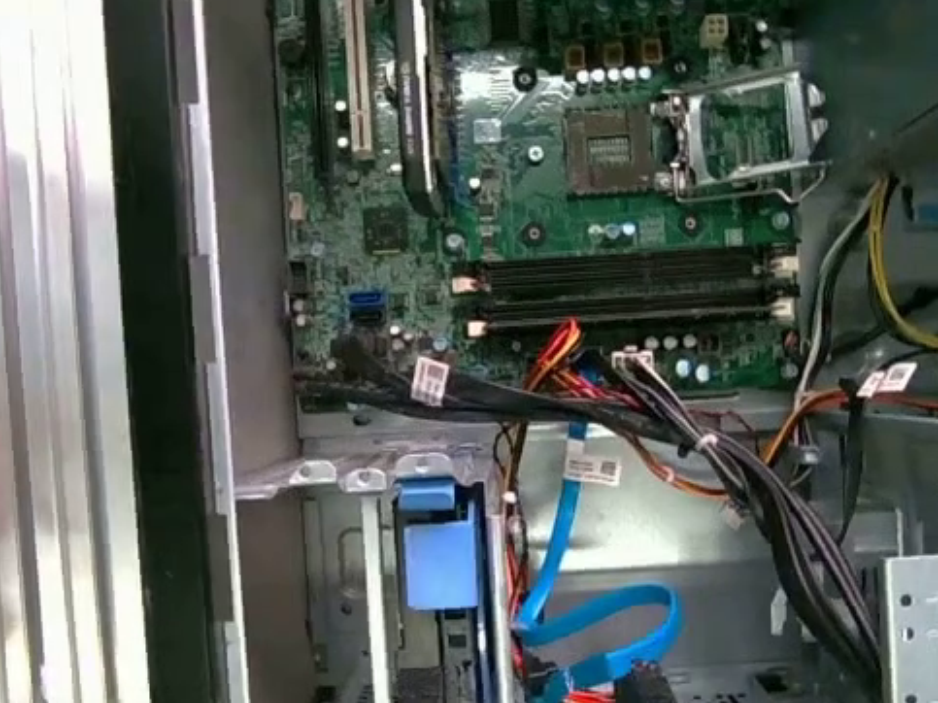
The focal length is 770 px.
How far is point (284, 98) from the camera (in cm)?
37.4
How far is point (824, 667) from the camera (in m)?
0.368
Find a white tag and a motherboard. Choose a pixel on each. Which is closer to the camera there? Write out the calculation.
White tag: at (428, 383), depth ≈ 30.1 cm
Motherboard: at (550, 125), depth ≈ 37.0 cm
Comparison: 30.1 < 37.0
Closer: white tag
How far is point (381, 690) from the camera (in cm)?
23.8
